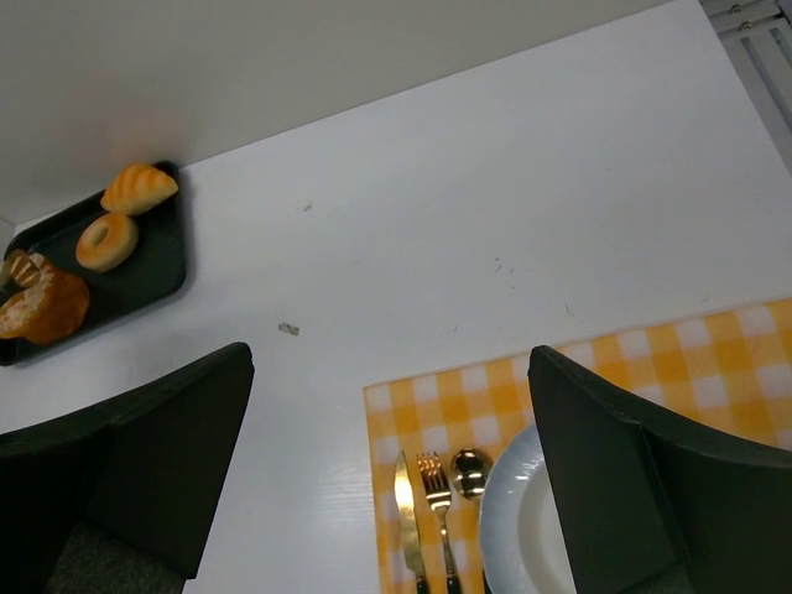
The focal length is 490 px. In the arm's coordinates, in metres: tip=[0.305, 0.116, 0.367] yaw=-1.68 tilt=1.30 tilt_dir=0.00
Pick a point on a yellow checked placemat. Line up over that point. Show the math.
Yellow checked placemat: at (719, 370)
Going straight down, the gripper lands at: (527, 451)
Error right in the image ≈ 0.164 m
Error up in the image ≈ 0.063 m
Image right, in the arm's axes = (cos(yaw), sin(yaw)) = (cos(-1.68), sin(-1.68)) = (-0.109, -0.994)
Image up, in the arm's axes = (-sin(yaw), cos(yaw)) = (0.994, -0.109)
Move = error right × image right + error up × image up = 0.164 × (-0.109, -0.994) + 0.063 × (0.994, -0.109) = (0.045, -0.170) m
Goal = tip + move = (0.305, 0.116) + (0.045, -0.170) = (0.350, -0.054) m
Distance to move = √(0.045² + (-0.170)²) = 0.176 m
Lined up to begin with (within 0.02 m)? 0.176 ≥ 0.02, so no
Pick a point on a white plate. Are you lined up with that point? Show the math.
White plate: at (524, 551)
Going straight down, the gripper lands at: (527, 451)
Error right in the image ≈ -0.011 m
Error up in the image ≈ -0.079 m
Image right, in the arm's axes = (cos(yaw), sin(yaw)) = (cos(-1.68), sin(-1.68)) = (-0.109, -0.994)
Image up, in the arm's axes = (-sin(yaw), cos(yaw)) = (0.994, -0.109)
Move = error right × image right + error up × image up = -0.011 × (-0.109, -0.994) + (-0.079) × (0.994, -0.109) = (-0.077, 0.020) m
Goal = tip + move = (0.305, 0.116) + (-0.077, 0.020) = (0.228, 0.136) m
Distance to move = √((-0.077)² + 0.020²) = 0.080 m
Lined up (within 0.02 m)? 0.080 ≥ 0.02, so no
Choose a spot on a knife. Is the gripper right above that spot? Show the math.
Knife: at (411, 538)
Going straight down, the gripper lands at: (527, 451)
Error right in the image ≈ -0.118 m
Error up in the image ≈ -0.073 m
Image right, in the arm's axes = (cos(yaw), sin(yaw)) = (cos(-1.68), sin(-1.68)) = (-0.109, -0.994)
Image up, in the arm's axes = (-sin(yaw), cos(yaw)) = (0.994, -0.109)
Move = error right × image right + error up × image up = -0.118 × (-0.109, -0.994) + (-0.073) × (0.994, -0.109) = (-0.060, 0.125) m
Goal = tip + move = (0.305, 0.116) + (-0.060, 0.125) = (0.245, 0.241) m
Distance to move = √((-0.060)² + 0.125²) = 0.139 m
Lined up (within 0.02 m)? 0.139 ≥ 0.02, so no
